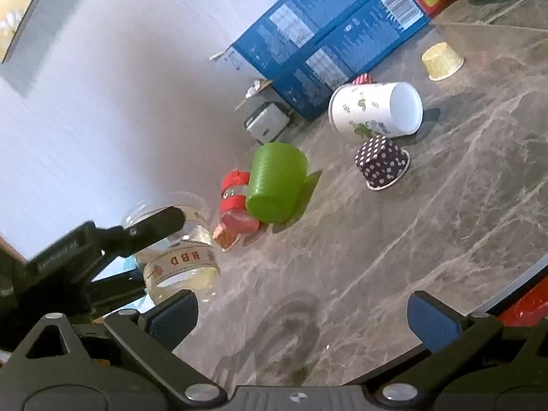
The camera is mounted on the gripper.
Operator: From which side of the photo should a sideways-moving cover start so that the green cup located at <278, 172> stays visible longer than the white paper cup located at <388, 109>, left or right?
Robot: Right
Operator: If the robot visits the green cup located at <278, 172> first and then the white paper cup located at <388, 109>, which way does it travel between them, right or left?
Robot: Right
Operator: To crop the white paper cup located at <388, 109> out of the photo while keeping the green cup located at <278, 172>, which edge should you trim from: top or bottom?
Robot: Top
